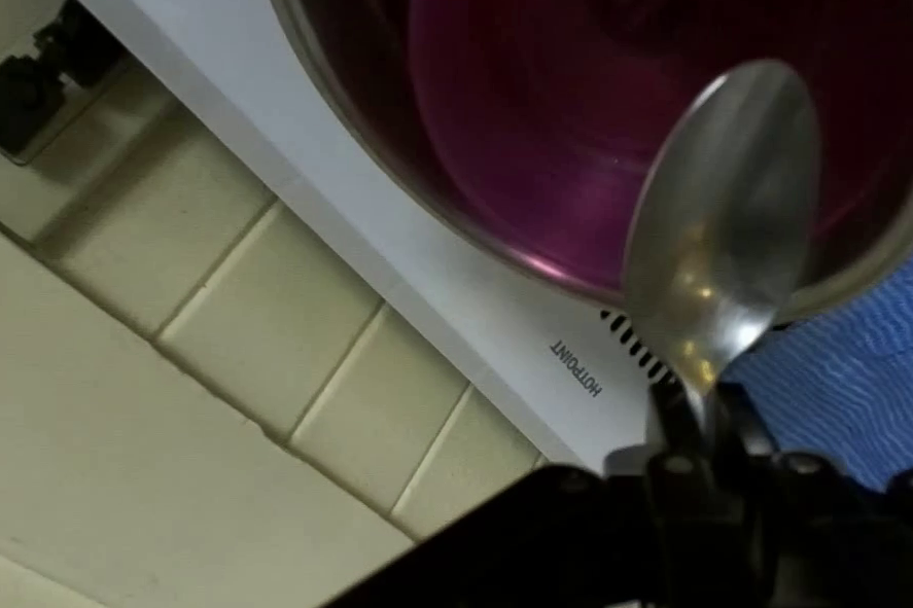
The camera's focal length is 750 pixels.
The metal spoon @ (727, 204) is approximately 3.7cm in width.
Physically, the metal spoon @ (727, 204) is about 6.3cm in length.
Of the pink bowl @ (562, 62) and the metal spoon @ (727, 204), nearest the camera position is the metal spoon.
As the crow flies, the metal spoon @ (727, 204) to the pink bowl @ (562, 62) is 8.5cm.
